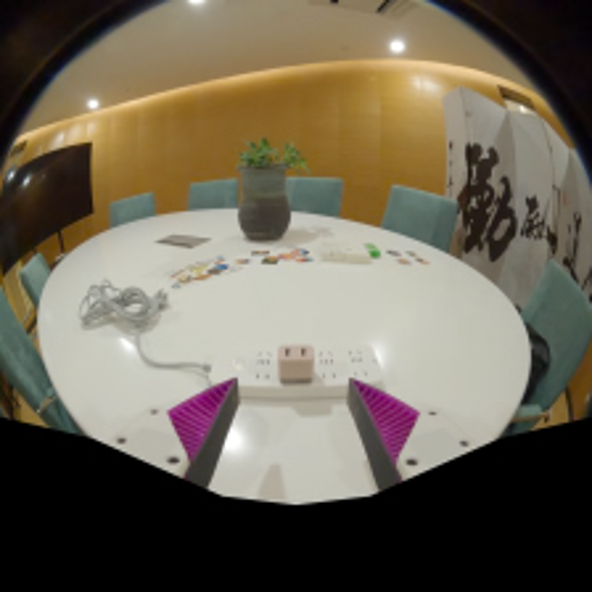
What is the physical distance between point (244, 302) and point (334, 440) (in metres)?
0.334

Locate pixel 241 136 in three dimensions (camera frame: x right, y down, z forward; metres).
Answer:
(-0.743, -2.171, 2.542)

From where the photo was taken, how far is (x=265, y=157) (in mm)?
686

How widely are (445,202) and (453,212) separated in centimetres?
7.6

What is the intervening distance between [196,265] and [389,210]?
123.1 cm

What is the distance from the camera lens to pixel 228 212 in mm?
1426

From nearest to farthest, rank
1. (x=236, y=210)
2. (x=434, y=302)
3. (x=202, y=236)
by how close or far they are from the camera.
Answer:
(x=434, y=302)
(x=202, y=236)
(x=236, y=210)

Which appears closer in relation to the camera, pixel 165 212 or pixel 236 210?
pixel 236 210

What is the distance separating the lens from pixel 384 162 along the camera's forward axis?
218.3 cm

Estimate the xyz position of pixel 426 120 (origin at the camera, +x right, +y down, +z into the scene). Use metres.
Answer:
(1.398, -1.874, 1.590)

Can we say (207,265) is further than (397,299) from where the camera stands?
Yes

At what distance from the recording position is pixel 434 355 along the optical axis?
337 mm

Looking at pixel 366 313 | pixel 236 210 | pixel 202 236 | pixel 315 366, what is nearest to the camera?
pixel 315 366

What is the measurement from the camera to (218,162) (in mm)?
2710

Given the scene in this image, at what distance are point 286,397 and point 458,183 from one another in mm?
1625

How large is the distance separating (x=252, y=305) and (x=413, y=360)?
0.326 meters

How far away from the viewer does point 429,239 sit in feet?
3.775

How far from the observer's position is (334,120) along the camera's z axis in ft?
7.070

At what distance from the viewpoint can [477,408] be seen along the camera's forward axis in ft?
0.747

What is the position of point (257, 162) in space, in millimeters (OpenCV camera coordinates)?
(-128, -440, 670)

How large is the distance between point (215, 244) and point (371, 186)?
225.5 centimetres

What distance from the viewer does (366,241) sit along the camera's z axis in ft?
2.810

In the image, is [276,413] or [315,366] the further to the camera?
[315,366]
